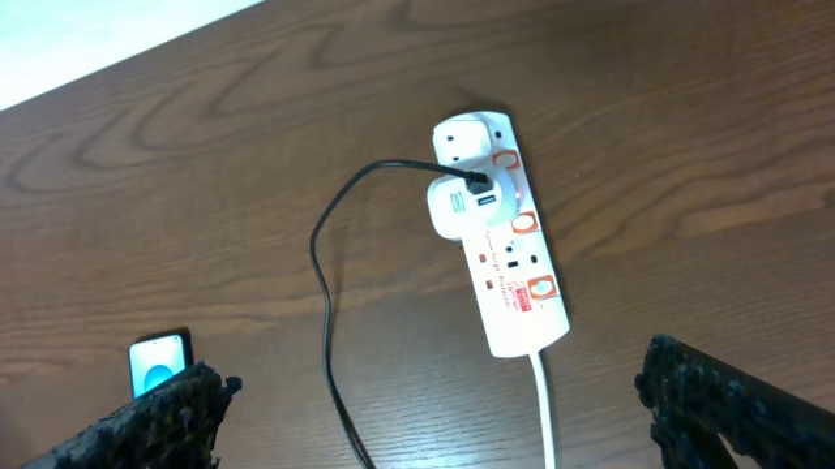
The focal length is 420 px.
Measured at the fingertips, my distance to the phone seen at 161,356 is 45 centimetres.
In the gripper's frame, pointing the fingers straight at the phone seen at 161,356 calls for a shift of 27 centimetres to the left and 23 centimetres down.
